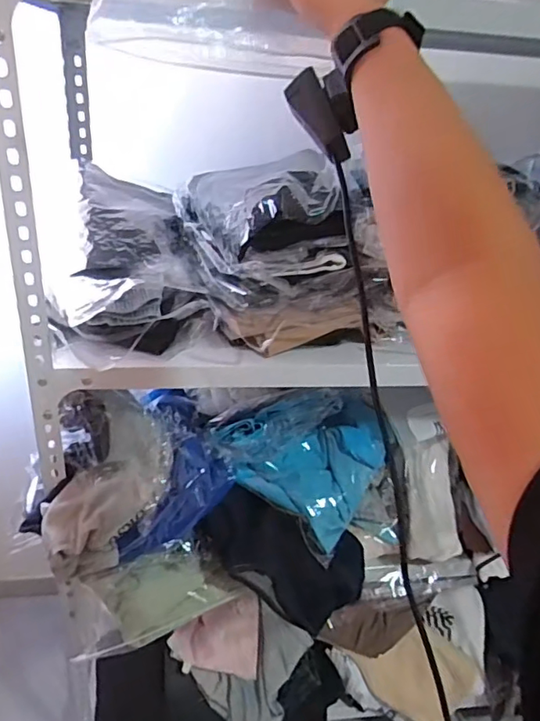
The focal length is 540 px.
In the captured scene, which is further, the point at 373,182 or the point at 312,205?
the point at 312,205

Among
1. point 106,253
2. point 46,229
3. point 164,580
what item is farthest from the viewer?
point 164,580

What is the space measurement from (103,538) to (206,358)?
10.90 inches

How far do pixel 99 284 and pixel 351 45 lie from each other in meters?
0.44

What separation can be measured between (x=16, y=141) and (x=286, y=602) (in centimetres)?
71.2

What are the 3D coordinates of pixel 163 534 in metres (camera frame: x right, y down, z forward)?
(-0.151, 0.247, 0.764)

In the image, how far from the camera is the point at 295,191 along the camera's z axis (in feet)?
2.42

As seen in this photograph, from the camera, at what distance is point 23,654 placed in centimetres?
133.5

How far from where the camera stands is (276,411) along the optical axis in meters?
0.87

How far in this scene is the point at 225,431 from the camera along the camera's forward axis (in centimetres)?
84.5

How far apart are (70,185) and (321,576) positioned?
0.70 metres

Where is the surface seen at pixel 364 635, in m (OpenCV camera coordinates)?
(0.200, 0.581, 1.144)

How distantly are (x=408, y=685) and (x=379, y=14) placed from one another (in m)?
1.25

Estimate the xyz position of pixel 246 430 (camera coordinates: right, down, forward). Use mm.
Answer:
(-36, 109, 844)

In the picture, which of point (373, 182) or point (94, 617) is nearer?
point (373, 182)

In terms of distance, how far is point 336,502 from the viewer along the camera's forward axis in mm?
844

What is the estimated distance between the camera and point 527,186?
739 millimetres

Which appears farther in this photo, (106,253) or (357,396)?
(357,396)

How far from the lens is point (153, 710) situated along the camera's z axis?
1.11 m

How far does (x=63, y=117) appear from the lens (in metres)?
0.85

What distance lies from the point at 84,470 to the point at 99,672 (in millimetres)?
640

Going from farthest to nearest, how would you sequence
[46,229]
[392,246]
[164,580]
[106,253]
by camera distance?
1. [164,580]
2. [46,229]
3. [106,253]
4. [392,246]

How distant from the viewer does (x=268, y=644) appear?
118.3 centimetres
